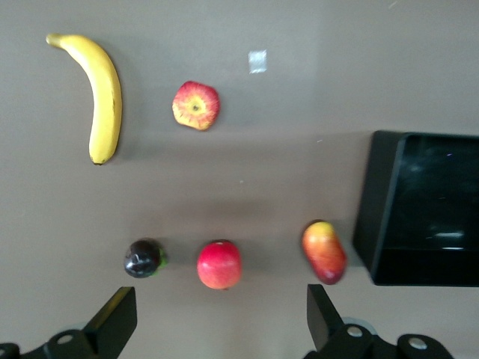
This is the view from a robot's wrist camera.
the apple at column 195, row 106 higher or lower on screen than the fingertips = higher
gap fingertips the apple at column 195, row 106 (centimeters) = 29.3
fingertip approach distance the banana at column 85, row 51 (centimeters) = 25.9
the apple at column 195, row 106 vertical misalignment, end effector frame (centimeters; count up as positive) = 14.6
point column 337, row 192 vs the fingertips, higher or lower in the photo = higher
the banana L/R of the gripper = left
